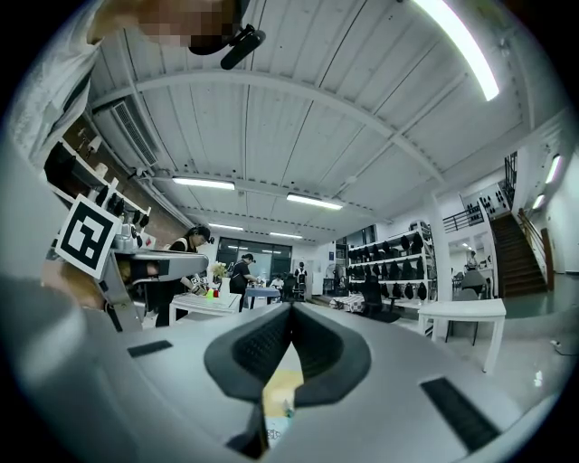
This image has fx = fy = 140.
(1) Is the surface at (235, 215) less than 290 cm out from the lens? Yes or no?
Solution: No
